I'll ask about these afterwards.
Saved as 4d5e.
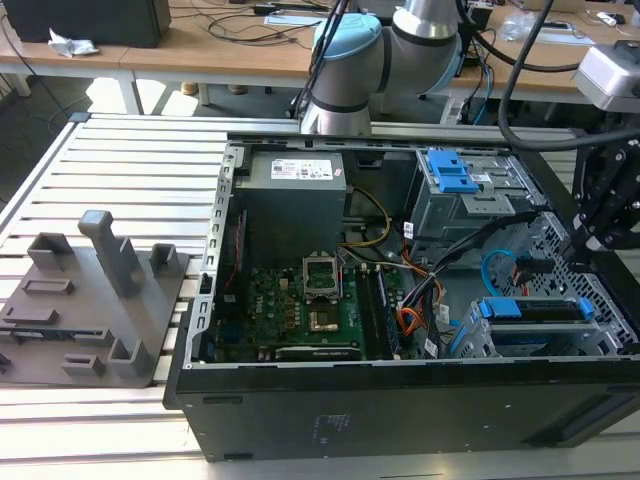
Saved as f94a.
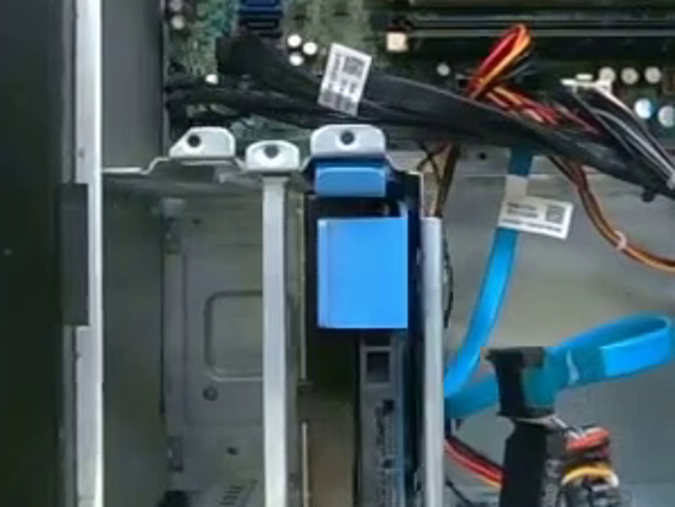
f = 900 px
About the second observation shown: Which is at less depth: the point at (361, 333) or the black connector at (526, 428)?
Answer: The black connector at (526, 428) is closest.
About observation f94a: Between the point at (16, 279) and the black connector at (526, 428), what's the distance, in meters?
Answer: I'd say 0.113 meters.
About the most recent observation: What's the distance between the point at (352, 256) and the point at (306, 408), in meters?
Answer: It's about 0.038 meters.
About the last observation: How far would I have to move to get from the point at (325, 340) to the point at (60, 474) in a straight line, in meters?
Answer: Straight line: 0.065 meters.
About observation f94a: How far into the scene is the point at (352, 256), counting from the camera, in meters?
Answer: It's 0.213 meters away.
